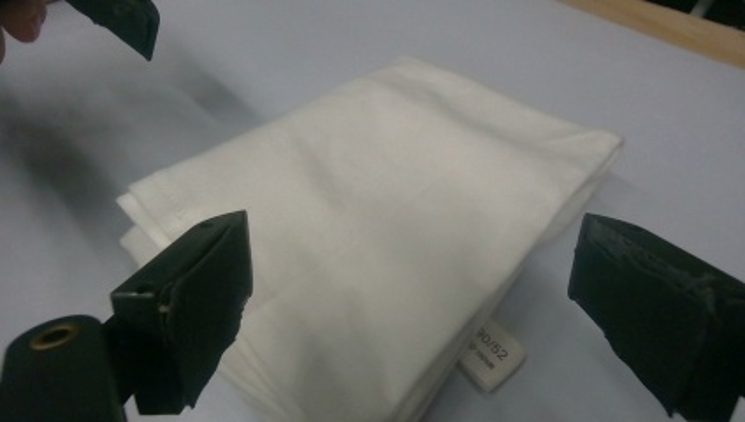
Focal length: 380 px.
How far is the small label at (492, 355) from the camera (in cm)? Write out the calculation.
Physical span ≈ 2.1 cm
Opposite edges: (473, 380), (509, 335)
Span in the image = sqrt((509 - 473)^2 + (380 - 335)^2) = 58 px
Depth = focal length * physical span / span in the image = 380 * 2.1 / 58 = 13.8 cm
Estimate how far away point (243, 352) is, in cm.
11.6
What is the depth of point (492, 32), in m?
0.27
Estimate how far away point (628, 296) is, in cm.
7.4
